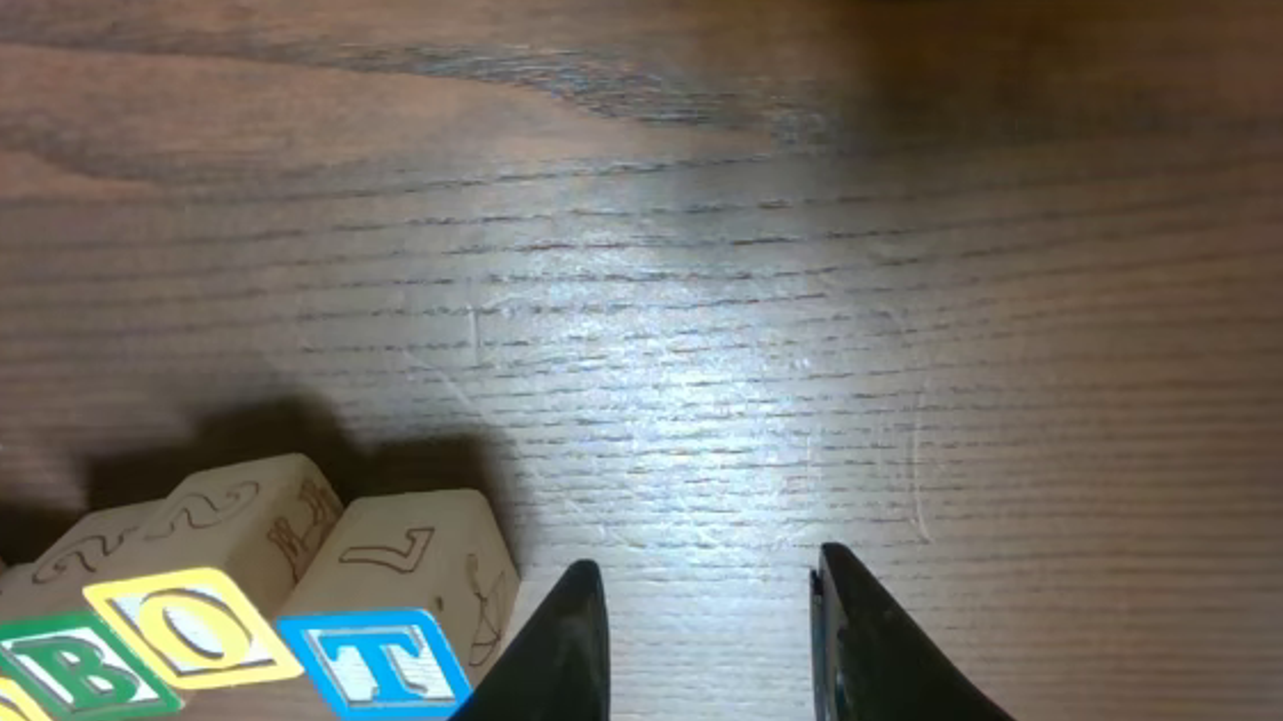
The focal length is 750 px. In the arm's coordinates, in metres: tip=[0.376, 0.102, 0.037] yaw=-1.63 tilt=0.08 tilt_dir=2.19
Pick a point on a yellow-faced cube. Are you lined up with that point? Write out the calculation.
Yellow-faced cube: at (202, 575)
Where the gripper would land: (708, 411)
Gap right in the picture ~ -0.085 m
Gap up in the picture ~ -0.020 m
Picture right, in the arm's axes = (cos(yaw), sin(yaw)) = (cos(-1.63), sin(-1.63)) = (-0.059, -0.998)
Picture up, in the arm's axes = (-sin(yaw), cos(yaw)) = (0.998, -0.059)
Move = gap right * picture right + gap up * picture up = -0.085 * (-0.059, -0.998) + (-0.020) * (0.998, -0.059) = (-0.015, 0.086) m
New position = tip + move = (0.376, 0.102) + (-0.015, 0.086) = (0.361, 0.188) m
Distance to move = sqrt((-0.015)**2 + 0.086**2) = 0.087 m
Lined up (within 0.02 m)? 0.087 >= 0.02, so no
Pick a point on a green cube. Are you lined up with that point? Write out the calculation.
Green cube: at (60, 653)
Where the gripper would land: (708, 411)
Gap right in the picture ~ -0.120 m
Gap up in the picture ~ -0.041 m
Picture right, in the arm's axes = (cos(yaw), sin(yaw)) = (cos(-1.63), sin(-1.63)) = (-0.059, -0.998)
Picture up, in the arm's axes = (-sin(yaw), cos(yaw)) = (0.998, -0.059)
Move = gap right * picture right + gap up * picture up = -0.120 * (-0.059, -0.998) + (-0.041) * (0.998, -0.059) = (-0.034, 0.122) m
New position = tip + move = (0.376, 0.102) + (-0.034, 0.122) = (0.342, 0.224) m
Distance to move = sqrt((-0.034)**2 + 0.122**2) = 0.127 m
Lined up (within 0.02 m)? 0.127 >= 0.02, so no
